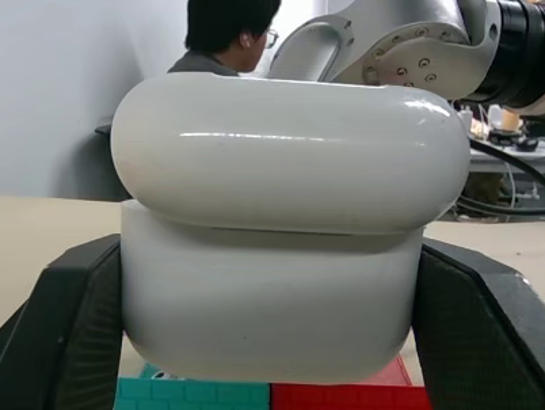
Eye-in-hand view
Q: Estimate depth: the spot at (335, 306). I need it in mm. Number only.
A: 86
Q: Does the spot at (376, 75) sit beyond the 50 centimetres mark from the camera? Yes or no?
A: No
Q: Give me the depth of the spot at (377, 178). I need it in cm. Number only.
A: 8
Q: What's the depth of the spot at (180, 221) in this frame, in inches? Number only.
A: 3
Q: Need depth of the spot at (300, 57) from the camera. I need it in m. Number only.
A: 0.28
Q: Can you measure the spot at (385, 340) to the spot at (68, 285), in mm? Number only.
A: 51
